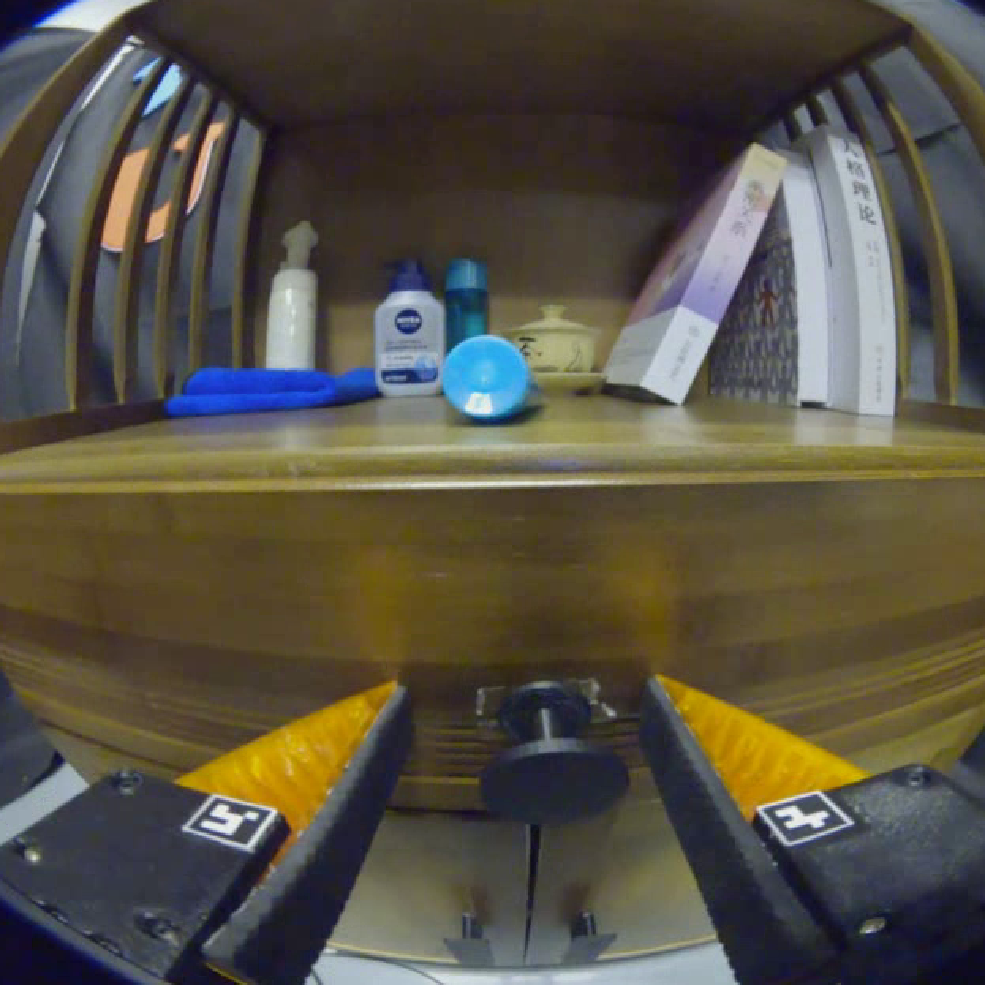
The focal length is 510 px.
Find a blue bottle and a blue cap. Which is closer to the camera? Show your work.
Blue bottle: pixel (467, 271), depth ≈ 40.5 cm
Blue cap: pixel (487, 381), depth ≈ 17.4 cm
Comparison: 17.4 < 40.5
Closer: blue cap
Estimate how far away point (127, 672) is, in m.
0.136
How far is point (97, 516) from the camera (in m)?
0.118
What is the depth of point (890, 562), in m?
0.136
